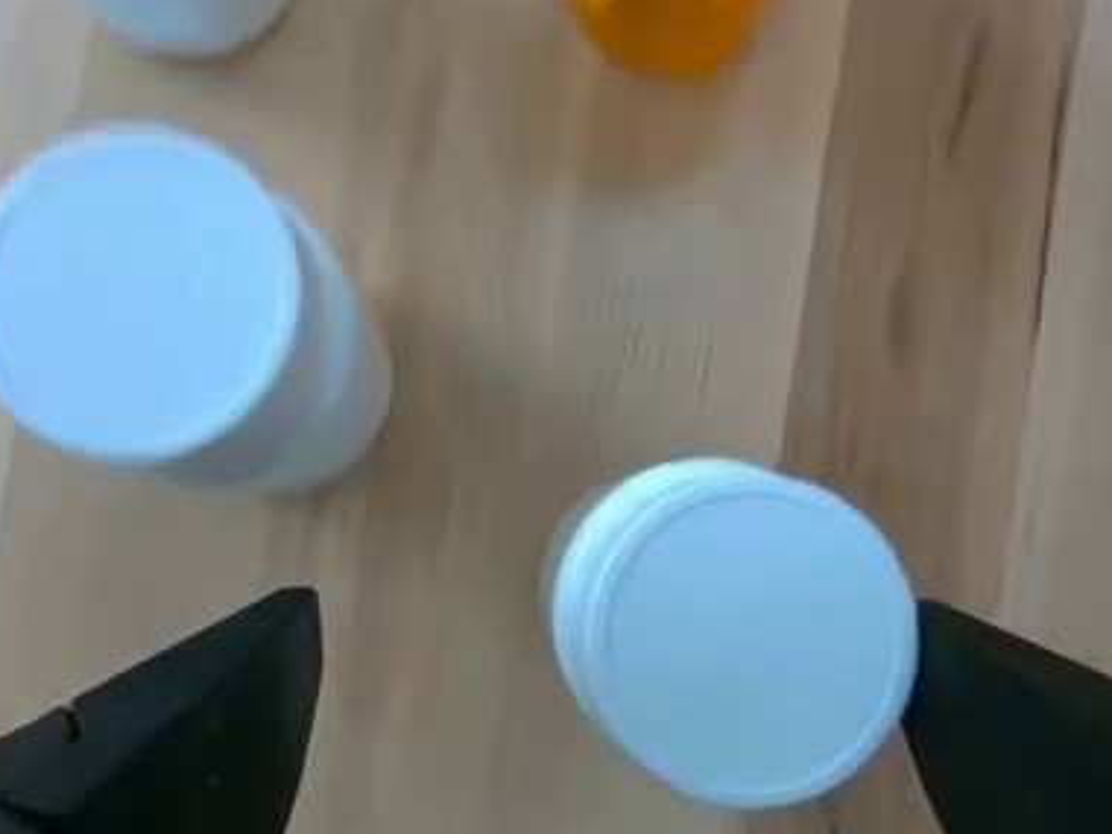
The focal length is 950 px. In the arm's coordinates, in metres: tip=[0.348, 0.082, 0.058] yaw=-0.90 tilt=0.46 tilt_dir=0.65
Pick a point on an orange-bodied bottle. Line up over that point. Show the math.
Orange-bodied bottle: at (668, 4)
Going straight down, the gripper lands at: (625, 650)
Offset right in the image ≈ 0.012 m
Offset up in the image ≈ 0.102 m
Image right, in the arm's axes = (cos(yaw), sin(yaw)) = (cos(-0.90), sin(-0.90)) = (0.622, -0.783)
Image up, in the arm's axes = (-sin(yaw), cos(yaw)) = (0.783, 0.622)
Move = offset right * image right + offset up * image up = 0.012 * (0.622, -0.783) + 0.102 * (0.783, 0.622) = (0.087, 0.054) m
Target = tip + move = (0.348, 0.082) + (0.087, 0.054) = (0.435, 0.136) m
Length of the move = sqrt(0.087^2 + 0.054^2) = 0.102 m
Lined up before the move (within 0.02 m)? 0.102 >= 0.02, so no
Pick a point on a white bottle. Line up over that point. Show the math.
White bottle: at (188, 1)
Going straight down, the gripper lands at: (625, 650)
Offset right in the image ≈ -0.065 m
Offset up in the image ≈ 0.100 m
Image right, in the arm's axes = (cos(yaw), sin(yaw)) = (cos(-0.90), sin(-0.90)) = (0.622, -0.783)
Image up, in the arm's axes = (-sin(yaw), cos(yaw)) = (0.783, 0.622)
Move = offset right * image right + offset up * image up = -0.065 * (0.622, -0.783) + 0.100 * (0.783, 0.622) = (0.038, 0.113) m
Target = tip + move = (0.348, 0.082) + (0.038, 0.113) = (0.386, 0.195) m
Length of the move = sqrt(0.038^2 + 0.113^2) = 0.119 m
Lined up before the move (within 0.02 m)? 0.119 >= 0.02, so no
